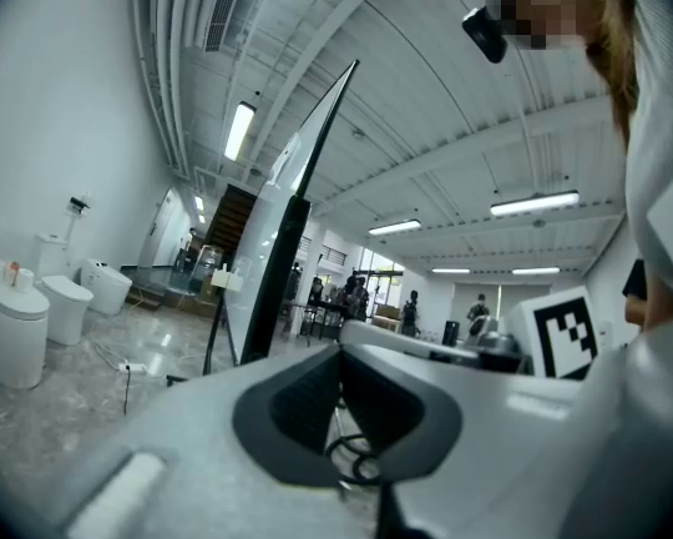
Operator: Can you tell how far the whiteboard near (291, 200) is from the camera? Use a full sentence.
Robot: The range from the camera to the whiteboard near (291, 200) is 0.29 m.
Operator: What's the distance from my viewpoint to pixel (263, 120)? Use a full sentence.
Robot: The camera's distance to pixel (263, 120) comes out to 1.81 m.
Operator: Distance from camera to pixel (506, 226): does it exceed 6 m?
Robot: Nope.
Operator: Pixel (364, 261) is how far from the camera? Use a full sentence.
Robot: Looking through the camera, pixel (364, 261) is about 4.55 m away.
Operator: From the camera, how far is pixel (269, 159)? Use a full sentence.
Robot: Looking through the camera, pixel (269, 159) is about 2.58 m away.
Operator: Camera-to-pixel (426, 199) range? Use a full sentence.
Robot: The estimated depth of pixel (426, 199) from the camera is 2.69 m.
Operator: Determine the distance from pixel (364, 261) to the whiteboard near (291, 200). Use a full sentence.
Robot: The straight-line distance between pixel (364, 261) and the whiteboard near (291, 200) is 4.33 m.
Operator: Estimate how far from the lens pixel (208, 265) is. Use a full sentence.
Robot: In camera coordinates, pixel (208, 265) has a depth of 3.70 m.
